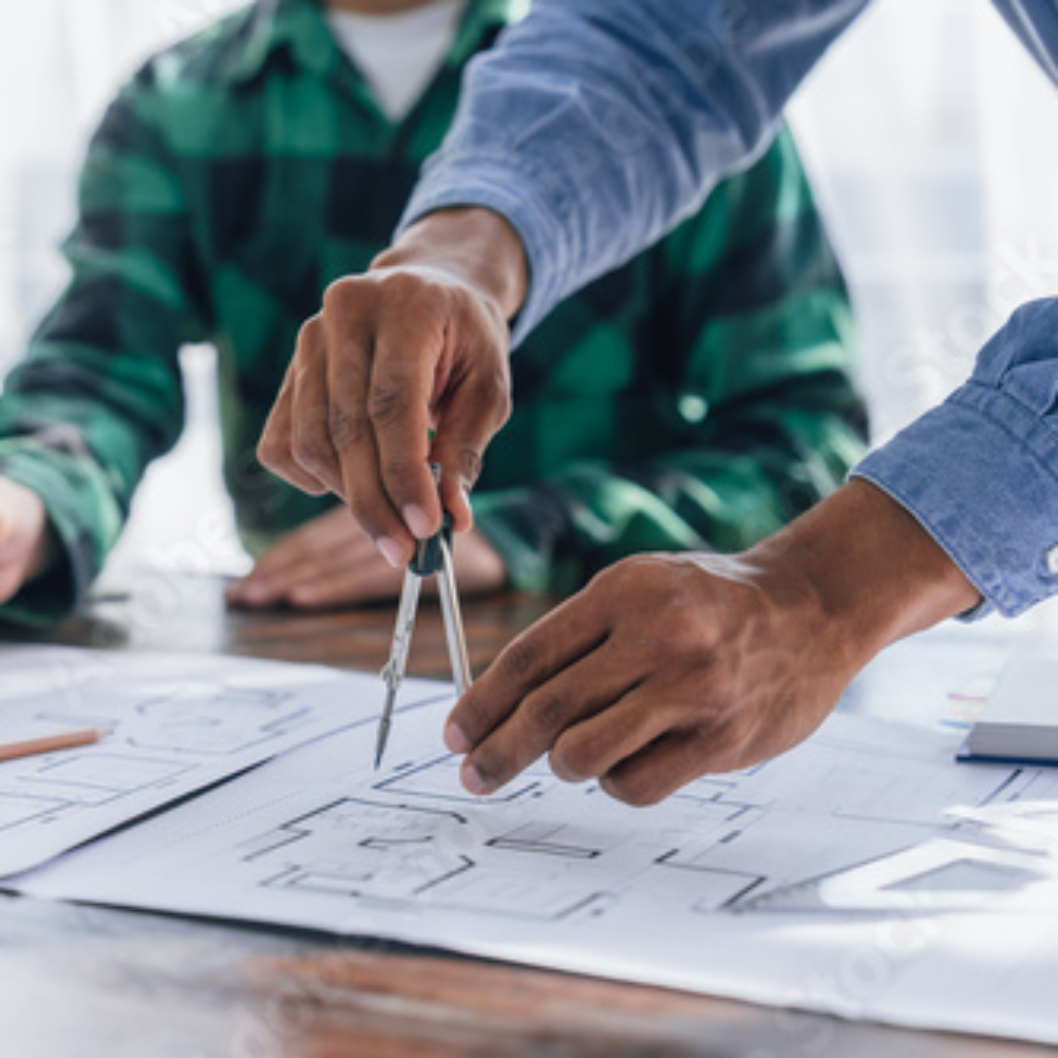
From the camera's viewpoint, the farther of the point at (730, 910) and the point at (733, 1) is the point at (733, 1).
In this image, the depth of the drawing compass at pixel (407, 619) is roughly 110 cm.
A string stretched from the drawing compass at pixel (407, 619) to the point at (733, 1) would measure 49 cm.
